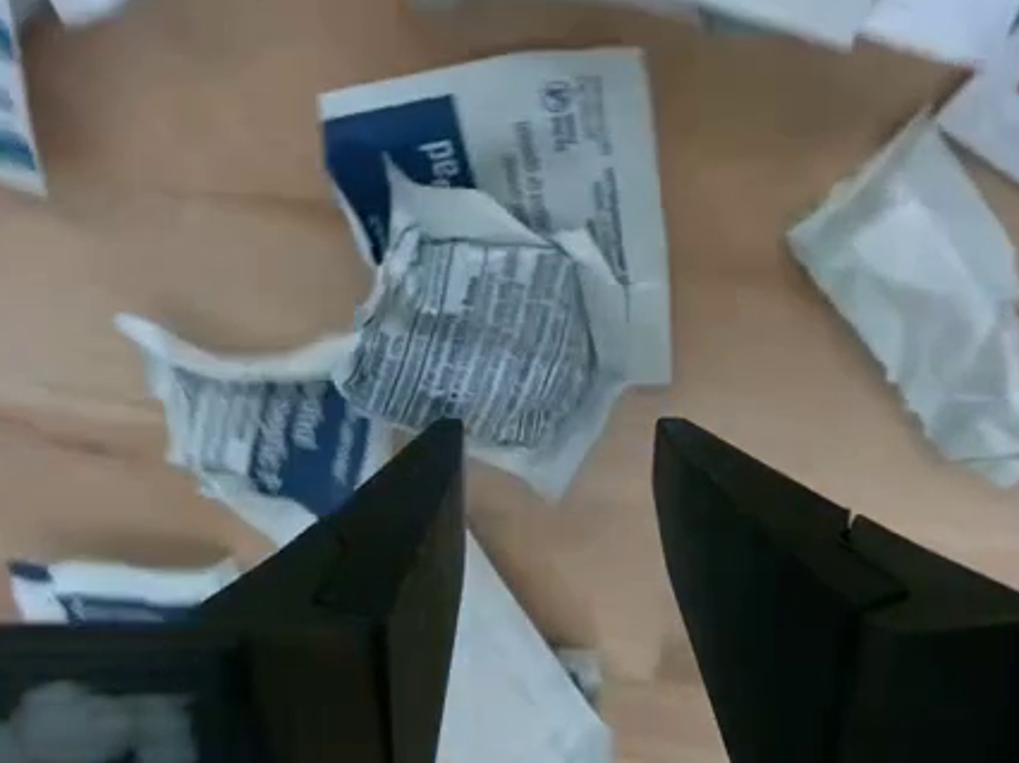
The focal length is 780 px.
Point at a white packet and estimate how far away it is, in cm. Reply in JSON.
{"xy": [902, 247], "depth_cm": 9.5}
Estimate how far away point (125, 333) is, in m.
0.13
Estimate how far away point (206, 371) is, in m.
0.12
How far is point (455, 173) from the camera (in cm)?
10.1
